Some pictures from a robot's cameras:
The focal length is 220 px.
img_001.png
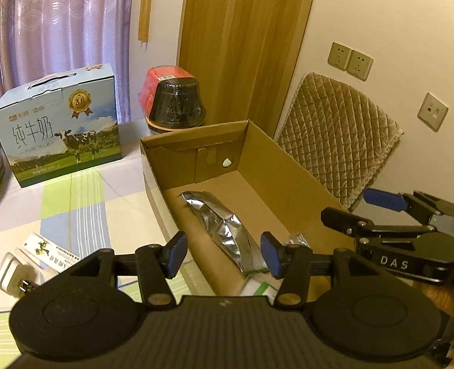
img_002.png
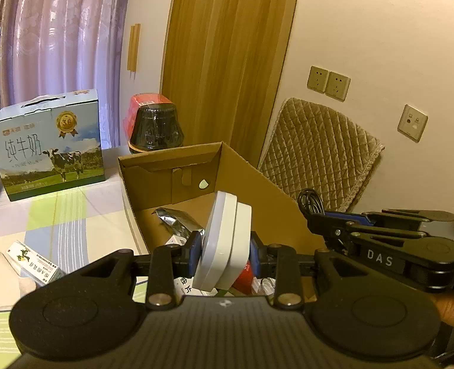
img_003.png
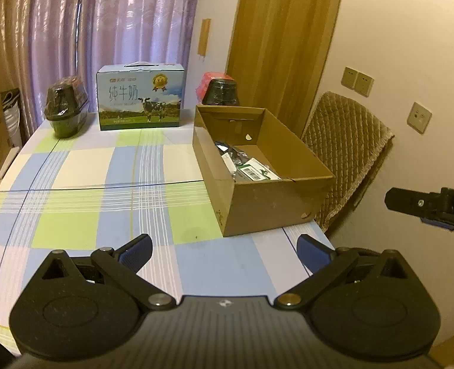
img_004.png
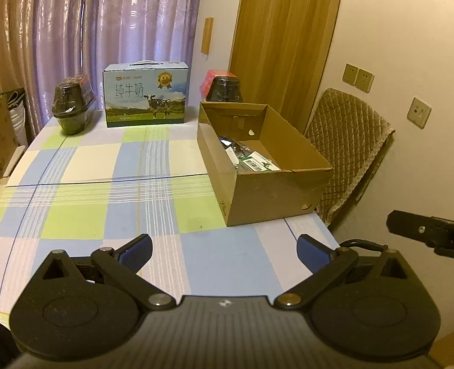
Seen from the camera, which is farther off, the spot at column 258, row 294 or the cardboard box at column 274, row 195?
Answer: the cardboard box at column 274, row 195
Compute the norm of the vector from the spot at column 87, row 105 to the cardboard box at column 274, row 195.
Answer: about 63.6 cm
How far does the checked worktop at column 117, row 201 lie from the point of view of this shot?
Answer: about 42.9 cm
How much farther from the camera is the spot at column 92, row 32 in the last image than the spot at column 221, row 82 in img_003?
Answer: 40.0 cm
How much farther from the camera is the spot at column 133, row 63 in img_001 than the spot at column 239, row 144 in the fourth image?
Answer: 43.7 cm
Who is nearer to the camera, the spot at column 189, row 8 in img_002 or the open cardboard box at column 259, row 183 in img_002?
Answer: the open cardboard box at column 259, row 183 in img_002
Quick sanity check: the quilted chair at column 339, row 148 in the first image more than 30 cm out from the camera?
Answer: yes
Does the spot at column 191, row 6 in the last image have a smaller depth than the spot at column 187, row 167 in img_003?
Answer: no
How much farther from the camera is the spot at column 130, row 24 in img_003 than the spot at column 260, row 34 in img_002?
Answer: 43.4 cm
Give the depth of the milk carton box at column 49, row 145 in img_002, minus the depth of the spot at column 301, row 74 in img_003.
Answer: -56.9 cm
